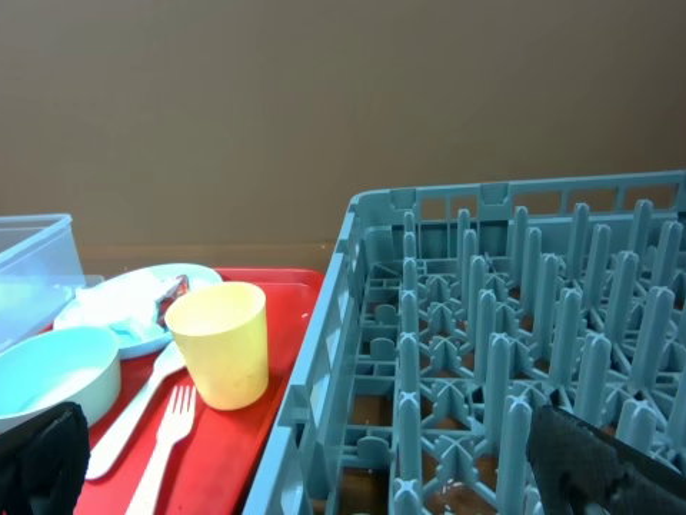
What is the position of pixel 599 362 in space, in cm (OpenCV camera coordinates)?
(14.8, 6.1, 27.9)

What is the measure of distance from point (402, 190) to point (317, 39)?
0.213m

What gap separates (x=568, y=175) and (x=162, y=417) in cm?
50.7

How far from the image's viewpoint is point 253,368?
1.158 ft

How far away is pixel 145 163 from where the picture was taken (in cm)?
66.5

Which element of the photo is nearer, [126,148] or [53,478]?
[53,478]

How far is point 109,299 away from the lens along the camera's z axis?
0.514 metres

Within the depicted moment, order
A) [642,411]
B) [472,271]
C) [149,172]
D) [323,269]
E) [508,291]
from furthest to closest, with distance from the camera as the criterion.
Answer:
[149,172], [323,269], [508,291], [472,271], [642,411]

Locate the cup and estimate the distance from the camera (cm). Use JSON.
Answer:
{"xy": [219, 344], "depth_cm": 32.4}

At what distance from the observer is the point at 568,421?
8.6cm

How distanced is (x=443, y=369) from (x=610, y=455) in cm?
30.9

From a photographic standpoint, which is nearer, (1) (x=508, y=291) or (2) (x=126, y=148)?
(1) (x=508, y=291)

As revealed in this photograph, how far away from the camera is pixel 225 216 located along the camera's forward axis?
677 millimetres

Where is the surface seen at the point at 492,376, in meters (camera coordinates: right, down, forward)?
(0.089, 0.072, 0.285)

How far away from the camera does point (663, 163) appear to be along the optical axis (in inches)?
21.20

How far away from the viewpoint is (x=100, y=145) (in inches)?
26.21

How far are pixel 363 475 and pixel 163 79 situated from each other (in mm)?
549

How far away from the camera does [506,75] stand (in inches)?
20.82
